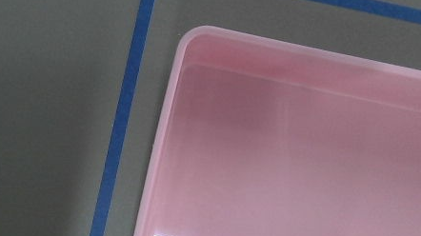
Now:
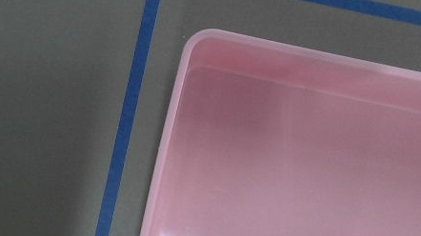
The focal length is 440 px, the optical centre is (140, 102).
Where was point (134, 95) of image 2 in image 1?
[129, 93]
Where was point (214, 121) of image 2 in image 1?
[210, 119]
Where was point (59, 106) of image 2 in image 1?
[54, 104]
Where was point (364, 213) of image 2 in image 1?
[359, 211]
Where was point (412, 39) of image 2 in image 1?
[408, 37]
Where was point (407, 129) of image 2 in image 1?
[402, 128]
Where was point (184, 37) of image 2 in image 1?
[179, 35]
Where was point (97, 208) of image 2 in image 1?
[92, 207]
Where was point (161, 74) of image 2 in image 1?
[156, 72]
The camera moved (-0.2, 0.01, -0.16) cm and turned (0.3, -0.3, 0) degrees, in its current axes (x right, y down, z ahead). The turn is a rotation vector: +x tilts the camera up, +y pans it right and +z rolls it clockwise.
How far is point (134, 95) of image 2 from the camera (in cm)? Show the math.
Match in image 1: (129, 93)
Lens distortion: small
Without the rotation = (129, 93) rotated by (-0.3, 0.3, 0) degrees = (131, 95)
Shift in x = 131 - 134 = -3 px, too small to triangulate
Estimated depth ~ 32.2 cm
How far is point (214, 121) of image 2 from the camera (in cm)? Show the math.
Match in image 1: (210, 119)
Lens distortion: small
Without the rotation = (210, 119) rotated by (-0.3, 0.3, 0) degrees = (212, 121)
Shift in x = 212 - 214 = -2 px, too small to triangulate
Estimated depth ~ 31.6 cm
